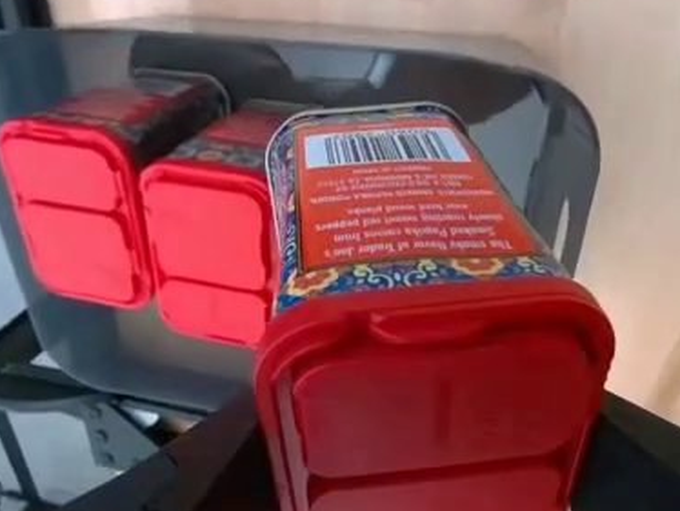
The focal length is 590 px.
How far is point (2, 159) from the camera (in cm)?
18.0
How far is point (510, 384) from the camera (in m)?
0.075
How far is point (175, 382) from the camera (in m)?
0.227
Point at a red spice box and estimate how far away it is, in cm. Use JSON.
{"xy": [204, 188], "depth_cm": 17.0}
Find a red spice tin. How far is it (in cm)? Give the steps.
Position in the image: (437, 344)
Endpoints: (257, 362), (613, 340)
Apparent span = sqrt((613 - 257)^2 + (362 - 340)^2) = 357 px
Actual span: about 4.5 cm
Depth = focal length * actual span / apparent span = 590 * 4.5 / 357 = 7.4 cm
